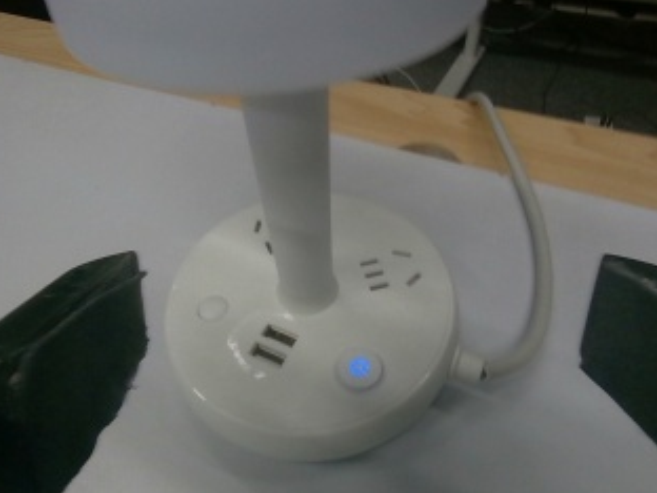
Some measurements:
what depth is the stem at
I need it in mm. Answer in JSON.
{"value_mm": 133}

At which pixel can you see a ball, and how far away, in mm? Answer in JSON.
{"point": null, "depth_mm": null}

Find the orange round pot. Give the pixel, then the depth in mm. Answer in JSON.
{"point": null, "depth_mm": null}

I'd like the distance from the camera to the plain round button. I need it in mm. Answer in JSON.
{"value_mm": 180}

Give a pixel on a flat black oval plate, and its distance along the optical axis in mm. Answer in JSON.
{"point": null, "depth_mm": null}

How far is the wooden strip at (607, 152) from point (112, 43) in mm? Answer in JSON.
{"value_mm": 323}

